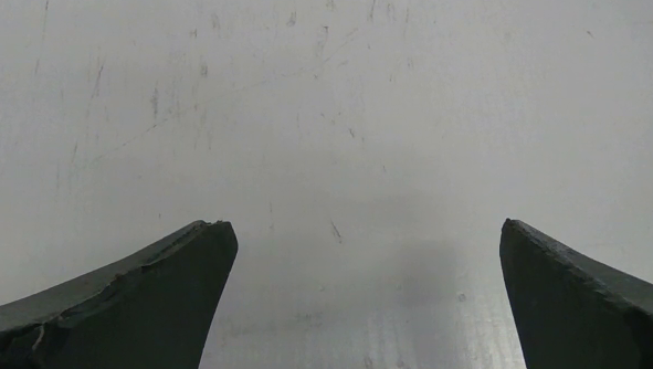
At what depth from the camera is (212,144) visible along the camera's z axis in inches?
8.46

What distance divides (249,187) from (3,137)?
0.11 meters

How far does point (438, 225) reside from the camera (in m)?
0.20

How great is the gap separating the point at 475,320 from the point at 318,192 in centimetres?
8.3

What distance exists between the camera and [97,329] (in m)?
0.08

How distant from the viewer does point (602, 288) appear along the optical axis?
0.284ft

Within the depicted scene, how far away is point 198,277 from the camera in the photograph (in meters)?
0.13

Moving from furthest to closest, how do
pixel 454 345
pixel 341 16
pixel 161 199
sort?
pixel 341 16 > pixel 161 199 > pixel 454 345

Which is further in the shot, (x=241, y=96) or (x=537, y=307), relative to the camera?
(x=241, y=96)

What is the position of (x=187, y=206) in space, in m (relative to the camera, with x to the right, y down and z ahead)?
(-0.058, 0.009, 0.207)

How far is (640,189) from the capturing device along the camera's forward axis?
199 mm

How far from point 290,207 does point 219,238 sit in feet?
0.18

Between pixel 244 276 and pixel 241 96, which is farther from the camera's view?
pixel 241 96

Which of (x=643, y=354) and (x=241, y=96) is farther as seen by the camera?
(x=241, y=96)

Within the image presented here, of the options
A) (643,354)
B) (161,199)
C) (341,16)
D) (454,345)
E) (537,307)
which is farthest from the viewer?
(341,16)

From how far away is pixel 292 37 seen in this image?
0.23 m

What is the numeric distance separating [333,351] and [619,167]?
0.15 metres

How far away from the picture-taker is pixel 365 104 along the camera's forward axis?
21.7cm

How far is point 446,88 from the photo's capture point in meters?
0.22

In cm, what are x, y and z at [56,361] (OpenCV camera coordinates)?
(-3.9, 2.6, 7.3)

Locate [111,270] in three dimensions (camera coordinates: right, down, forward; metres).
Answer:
(-0.045, 0.018, 0.104)

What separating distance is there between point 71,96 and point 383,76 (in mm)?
143

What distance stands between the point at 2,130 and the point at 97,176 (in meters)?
0.05
